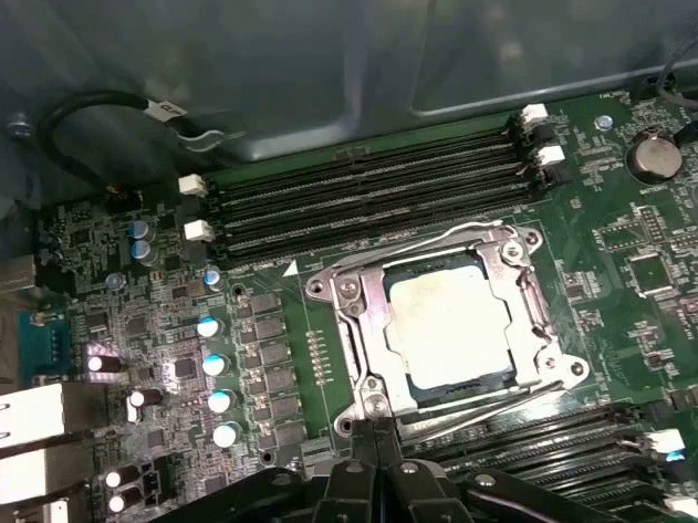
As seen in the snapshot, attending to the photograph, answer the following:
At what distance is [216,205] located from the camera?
0.181 m

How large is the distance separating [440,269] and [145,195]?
133mm

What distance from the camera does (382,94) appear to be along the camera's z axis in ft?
0.585

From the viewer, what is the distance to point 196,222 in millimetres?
171

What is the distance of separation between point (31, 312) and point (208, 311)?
0.223 ft

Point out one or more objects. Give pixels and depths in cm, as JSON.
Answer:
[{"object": "cpu", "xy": [449, 330], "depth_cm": 17.2}]

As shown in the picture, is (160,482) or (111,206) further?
(111,206)

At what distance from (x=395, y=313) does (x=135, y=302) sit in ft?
0.354

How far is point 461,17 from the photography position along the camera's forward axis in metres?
0.147

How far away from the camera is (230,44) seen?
0.138 metres

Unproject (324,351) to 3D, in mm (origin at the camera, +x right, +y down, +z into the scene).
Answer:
(-10, 36, 176)

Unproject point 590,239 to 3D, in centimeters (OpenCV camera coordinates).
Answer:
(10.5, -1.0, 19.0)

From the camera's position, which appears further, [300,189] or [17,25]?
[300,189]

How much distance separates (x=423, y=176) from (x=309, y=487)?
135mm

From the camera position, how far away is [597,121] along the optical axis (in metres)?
0.205

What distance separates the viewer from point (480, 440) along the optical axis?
166mm

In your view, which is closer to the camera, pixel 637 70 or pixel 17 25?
pixel 17 25

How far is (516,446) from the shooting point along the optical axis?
165 millimetres
